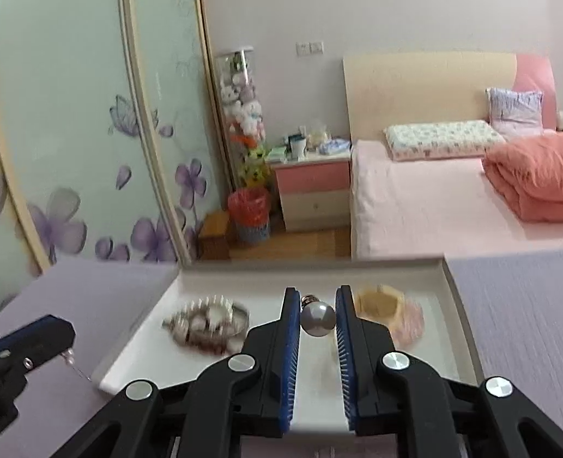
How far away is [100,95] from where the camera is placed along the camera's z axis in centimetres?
114.5

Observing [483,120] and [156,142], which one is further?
[483,120]

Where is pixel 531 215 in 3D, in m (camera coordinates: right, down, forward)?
(0.851, -0.039, 0.924)

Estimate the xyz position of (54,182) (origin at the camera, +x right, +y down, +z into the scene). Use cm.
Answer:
(-77.2, -14.2, 94.2)

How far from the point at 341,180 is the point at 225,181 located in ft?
2.788

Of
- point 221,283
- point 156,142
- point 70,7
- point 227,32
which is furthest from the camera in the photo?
point 227,32

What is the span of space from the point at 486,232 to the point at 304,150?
1284mm

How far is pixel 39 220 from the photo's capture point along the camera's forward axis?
869 millimetres

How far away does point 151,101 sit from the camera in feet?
4.801

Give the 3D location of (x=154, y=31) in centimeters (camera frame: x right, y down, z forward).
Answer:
(-68.5, -99.7, 143.2)

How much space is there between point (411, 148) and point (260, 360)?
67.83 inches

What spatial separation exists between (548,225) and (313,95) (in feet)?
5.323

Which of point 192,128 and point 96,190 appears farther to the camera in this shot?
point 192,128

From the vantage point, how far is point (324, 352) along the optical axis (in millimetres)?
293

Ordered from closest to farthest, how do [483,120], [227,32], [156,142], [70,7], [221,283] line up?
[221,283] → [70,7] → [156,142] → [483,120] → [227,32]

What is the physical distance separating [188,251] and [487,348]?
164.2 cm

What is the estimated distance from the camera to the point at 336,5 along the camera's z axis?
1.766m

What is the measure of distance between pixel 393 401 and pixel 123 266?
534 millimetres

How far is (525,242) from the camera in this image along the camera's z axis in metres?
0.847

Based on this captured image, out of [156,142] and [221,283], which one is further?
[156,142]

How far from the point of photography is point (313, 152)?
1976mm

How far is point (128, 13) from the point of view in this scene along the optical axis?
118.8cm

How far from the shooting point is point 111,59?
118.1 centimetres
